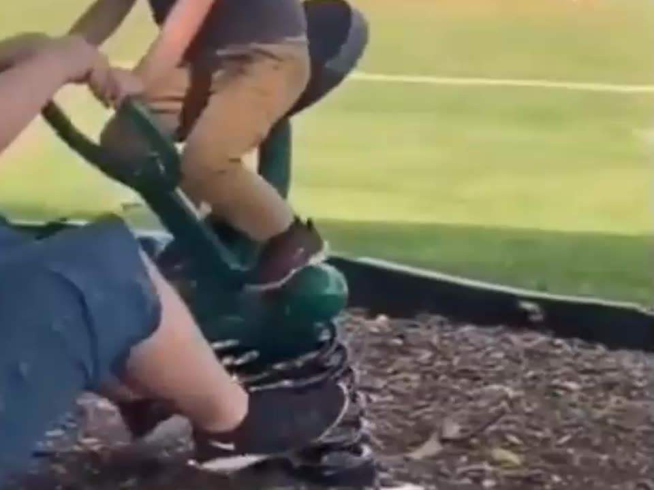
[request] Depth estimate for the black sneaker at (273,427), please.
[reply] Approximately 12.9 feet
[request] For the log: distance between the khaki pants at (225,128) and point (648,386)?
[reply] Approximately 3.2 feet
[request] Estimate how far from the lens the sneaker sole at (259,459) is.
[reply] Approximately 13.0 feet
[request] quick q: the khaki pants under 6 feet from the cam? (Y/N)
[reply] N
